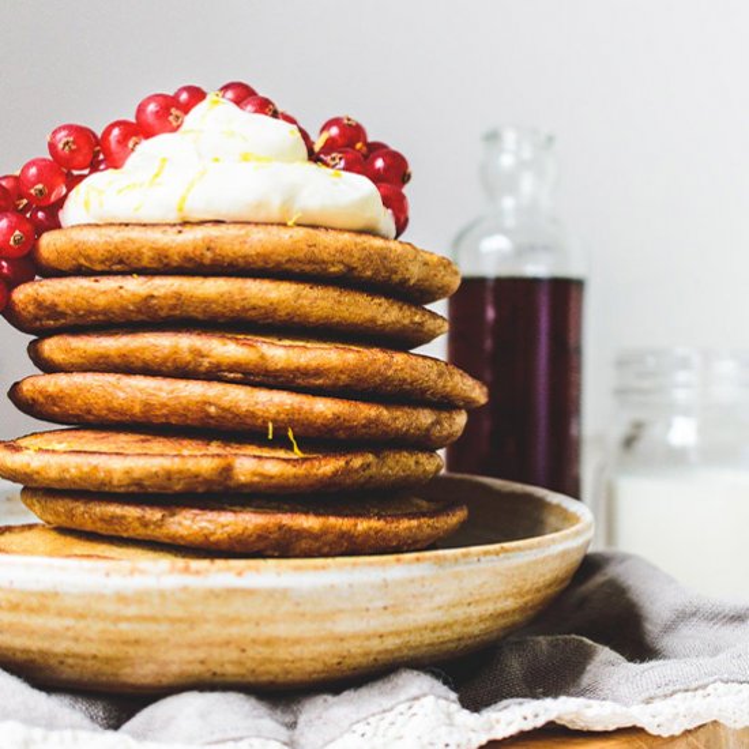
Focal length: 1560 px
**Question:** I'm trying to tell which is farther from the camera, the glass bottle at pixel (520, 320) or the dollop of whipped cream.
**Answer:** the glass bottle

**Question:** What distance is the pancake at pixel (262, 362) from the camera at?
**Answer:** 13.0 inches

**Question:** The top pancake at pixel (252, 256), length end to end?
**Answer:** 3.6 inches

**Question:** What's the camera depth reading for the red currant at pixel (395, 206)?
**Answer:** 15.1 inches

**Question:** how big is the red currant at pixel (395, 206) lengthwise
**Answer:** 0.5 inches

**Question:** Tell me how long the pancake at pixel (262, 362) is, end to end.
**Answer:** 3.8 inches

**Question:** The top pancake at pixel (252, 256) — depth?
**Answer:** 13.2 inches

